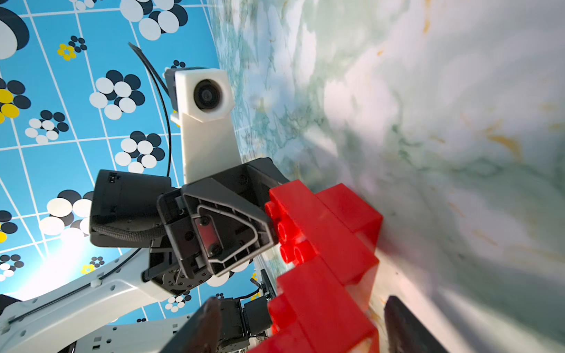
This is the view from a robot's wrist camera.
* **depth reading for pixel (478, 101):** 5.9 centimetres
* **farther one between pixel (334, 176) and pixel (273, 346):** pixel (334, 176)
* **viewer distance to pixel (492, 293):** 6.5 centimetres
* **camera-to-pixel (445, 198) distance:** 7.3 centimetres
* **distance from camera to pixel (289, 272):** 9.1 centimetres
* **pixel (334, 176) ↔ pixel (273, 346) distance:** 8.9 centimetres
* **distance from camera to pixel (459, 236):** 7.1 centimetres
